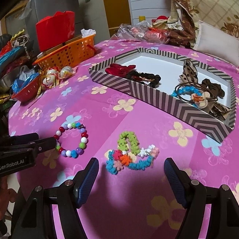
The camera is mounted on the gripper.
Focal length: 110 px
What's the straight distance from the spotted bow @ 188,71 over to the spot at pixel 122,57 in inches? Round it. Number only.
9
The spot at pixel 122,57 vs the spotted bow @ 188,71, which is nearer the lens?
spotted bow @ 188,71
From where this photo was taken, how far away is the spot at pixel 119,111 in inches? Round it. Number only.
8
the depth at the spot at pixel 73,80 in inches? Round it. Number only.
14
